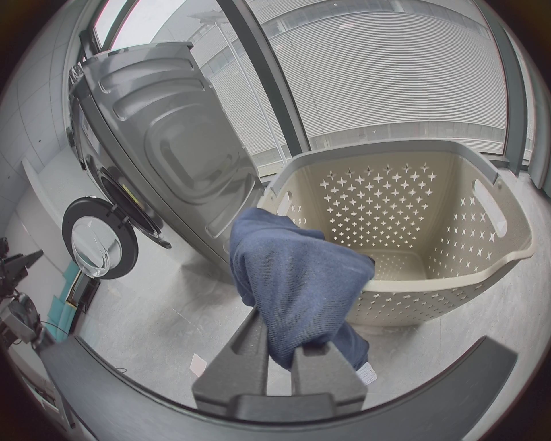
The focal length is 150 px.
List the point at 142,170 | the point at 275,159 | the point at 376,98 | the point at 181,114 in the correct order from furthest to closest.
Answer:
the point at 275,159, the point at 376,98, the point at 181,114, the point at 142,170

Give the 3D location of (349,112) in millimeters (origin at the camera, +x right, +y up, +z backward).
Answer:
(377, 548, -612)

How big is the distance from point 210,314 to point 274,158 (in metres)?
0.941

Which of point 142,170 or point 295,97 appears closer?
point 142,170

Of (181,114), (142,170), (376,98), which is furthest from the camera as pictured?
(376,98)

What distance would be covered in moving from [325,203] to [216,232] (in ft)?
1.005

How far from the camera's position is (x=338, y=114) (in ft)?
2.093

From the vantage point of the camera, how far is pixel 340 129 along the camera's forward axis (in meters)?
0.697

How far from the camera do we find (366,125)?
2.060 feet

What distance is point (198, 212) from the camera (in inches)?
14.14

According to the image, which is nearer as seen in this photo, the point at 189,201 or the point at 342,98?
the point at 189,201

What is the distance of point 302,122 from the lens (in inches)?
28.63

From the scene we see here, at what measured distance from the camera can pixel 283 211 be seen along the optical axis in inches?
10.57

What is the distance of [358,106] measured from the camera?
0.577 m

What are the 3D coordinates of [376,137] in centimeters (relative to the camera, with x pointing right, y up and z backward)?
(54.5, 44.7, -65.3)

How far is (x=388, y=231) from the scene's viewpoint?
343 millimetres

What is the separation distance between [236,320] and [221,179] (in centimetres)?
48.1

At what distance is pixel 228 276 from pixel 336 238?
0.375m

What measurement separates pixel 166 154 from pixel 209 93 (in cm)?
27.3

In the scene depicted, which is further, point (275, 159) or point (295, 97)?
point (275, 159)

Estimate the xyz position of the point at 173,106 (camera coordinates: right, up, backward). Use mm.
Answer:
(-264, 290, -275)

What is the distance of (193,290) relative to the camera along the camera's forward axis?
2.057ft

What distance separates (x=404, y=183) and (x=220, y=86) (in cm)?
100.5
